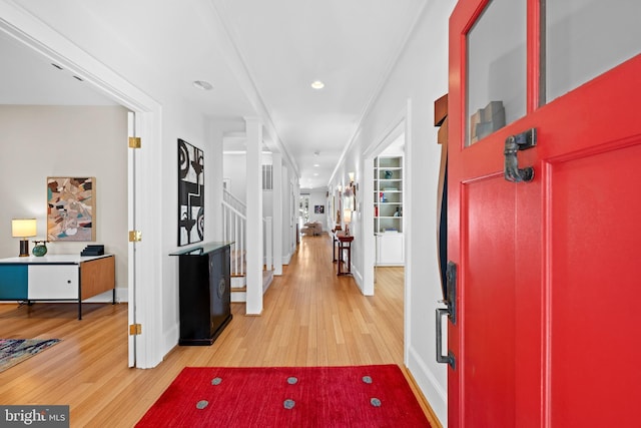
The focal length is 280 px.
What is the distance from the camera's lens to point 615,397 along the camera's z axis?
0.47 metres

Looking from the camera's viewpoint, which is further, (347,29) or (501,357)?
(347,29)

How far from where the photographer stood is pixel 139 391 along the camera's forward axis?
2049 millimetres

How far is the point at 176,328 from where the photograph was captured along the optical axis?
9.13 ft

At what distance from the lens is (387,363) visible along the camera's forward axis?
238 cm

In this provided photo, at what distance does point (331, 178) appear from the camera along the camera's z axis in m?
12.5

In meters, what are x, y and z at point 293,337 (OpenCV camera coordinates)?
(-0.27, 1.26, 2.90)

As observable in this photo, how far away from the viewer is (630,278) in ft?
1.49

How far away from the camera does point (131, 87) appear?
6.93ft

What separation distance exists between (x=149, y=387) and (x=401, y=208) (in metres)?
5.74

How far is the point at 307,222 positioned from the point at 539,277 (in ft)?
55.2

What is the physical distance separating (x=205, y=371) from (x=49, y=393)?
1.04 meters

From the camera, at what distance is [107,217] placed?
13.1 ft

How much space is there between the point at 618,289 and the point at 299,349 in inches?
100

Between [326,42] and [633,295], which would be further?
[326,42]

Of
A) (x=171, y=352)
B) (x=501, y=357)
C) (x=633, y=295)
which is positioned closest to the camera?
(x=633, y=295)

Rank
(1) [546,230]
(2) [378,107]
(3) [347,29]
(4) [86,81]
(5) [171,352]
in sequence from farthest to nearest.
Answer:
(2) [378,107] > (5) [171,352] > (3) [347,29] > (4) [86,81] > (1) [546,230]

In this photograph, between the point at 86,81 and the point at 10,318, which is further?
the point at 10,318

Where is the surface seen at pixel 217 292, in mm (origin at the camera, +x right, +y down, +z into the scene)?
(-1086, 827, 2998)

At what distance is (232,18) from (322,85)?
1.30 m

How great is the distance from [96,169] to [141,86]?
8.30ft

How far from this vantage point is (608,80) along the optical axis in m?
0.46

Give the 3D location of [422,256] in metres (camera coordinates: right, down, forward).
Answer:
(0.72, 0.30, 1.99)
